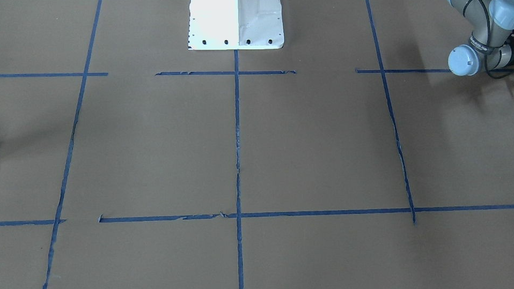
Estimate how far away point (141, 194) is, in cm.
84.7
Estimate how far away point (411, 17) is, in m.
1.113
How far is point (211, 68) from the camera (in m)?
0.998
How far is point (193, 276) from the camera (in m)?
0.779
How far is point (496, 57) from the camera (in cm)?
92.9
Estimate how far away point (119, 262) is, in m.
0.784
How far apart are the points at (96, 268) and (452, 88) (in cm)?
98.9
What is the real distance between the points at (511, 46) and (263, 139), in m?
0.664
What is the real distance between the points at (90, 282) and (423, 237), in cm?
72.1
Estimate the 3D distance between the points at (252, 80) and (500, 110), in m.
0.657
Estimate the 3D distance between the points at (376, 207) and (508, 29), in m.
0.501
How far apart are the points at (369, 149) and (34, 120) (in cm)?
82.8
